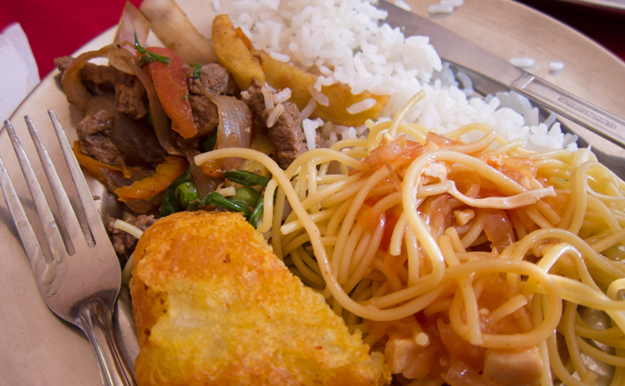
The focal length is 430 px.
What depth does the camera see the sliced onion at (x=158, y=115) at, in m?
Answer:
0.172
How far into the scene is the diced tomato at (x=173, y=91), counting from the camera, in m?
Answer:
0.167
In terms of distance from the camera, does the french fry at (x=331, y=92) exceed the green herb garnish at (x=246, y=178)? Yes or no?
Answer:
Yes.
